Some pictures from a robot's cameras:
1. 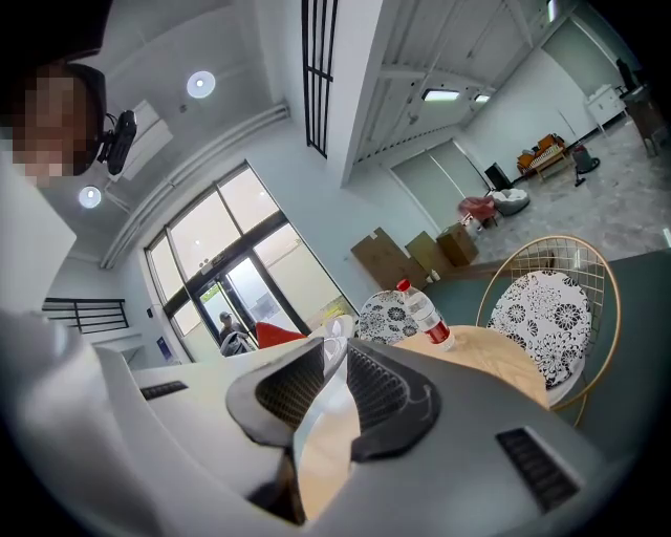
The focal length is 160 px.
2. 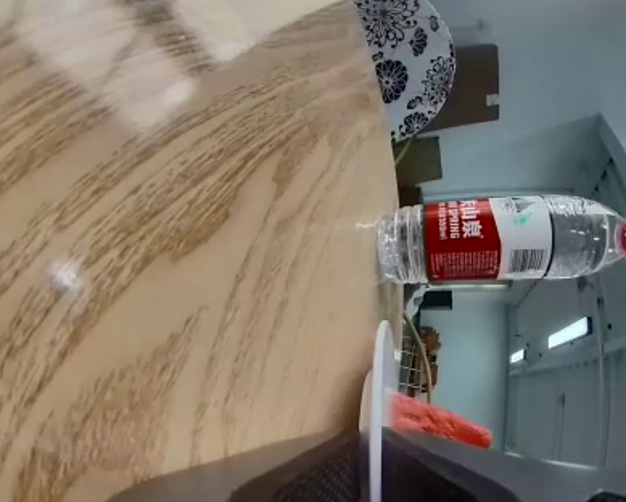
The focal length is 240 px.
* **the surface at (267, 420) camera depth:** 0.06m
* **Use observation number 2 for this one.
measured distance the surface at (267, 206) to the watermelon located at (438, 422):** 0.13m
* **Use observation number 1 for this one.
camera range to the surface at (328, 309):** 2.79m
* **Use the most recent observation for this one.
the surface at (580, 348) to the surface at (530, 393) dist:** 1.66m
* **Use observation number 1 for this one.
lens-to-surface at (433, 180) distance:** 3.07m
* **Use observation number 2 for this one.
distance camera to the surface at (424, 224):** 0.16m
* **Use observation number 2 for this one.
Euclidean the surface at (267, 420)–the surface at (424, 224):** 0.15m
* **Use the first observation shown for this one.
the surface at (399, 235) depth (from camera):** 2.77m
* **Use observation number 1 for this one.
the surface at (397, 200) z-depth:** 2.87m
